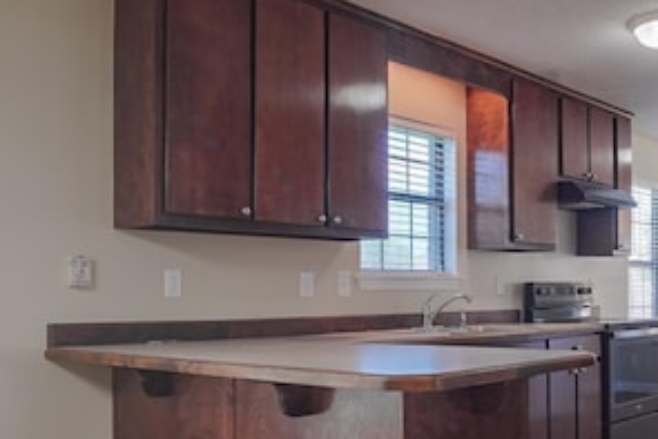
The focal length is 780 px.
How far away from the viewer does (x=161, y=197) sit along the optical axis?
2.98 meters

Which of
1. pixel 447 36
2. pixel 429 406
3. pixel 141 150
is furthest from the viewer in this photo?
pixel 447 36

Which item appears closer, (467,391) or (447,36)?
(467,391)

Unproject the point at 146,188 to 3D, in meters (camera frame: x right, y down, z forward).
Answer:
(-0.64, -0.10, 3.02)

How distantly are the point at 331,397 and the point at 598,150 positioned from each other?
358cm

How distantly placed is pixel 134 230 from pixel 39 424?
779 mm

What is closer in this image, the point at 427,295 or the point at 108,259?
the point at 108,259

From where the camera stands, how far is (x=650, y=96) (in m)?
4.99

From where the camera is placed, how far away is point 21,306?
2.97 meters

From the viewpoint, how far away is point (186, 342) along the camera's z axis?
10.6 feet

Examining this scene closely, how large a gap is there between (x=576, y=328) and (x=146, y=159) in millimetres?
2483

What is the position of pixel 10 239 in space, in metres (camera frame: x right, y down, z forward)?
(-1.07, 0.08, 2.98)

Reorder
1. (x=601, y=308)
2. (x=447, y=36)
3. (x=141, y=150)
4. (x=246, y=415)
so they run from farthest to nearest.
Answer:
(x=601, y=308) → (x=447, y=36) → (x=141, y=150) → (x=246, y=415)

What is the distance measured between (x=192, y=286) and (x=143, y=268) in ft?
0.69

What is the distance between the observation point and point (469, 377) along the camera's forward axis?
1774mm

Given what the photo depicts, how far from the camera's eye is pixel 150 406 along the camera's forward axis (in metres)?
2.92

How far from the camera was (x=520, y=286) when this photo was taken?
4.93m

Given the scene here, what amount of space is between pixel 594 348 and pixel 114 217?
108 inches

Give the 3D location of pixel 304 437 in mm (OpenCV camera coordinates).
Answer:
(-67, 626, 2249)

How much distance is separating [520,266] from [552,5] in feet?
6.32

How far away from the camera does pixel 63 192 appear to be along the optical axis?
311 centimetres

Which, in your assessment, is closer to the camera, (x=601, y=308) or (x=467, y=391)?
(x=467, y=391)

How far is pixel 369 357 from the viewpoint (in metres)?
2.23
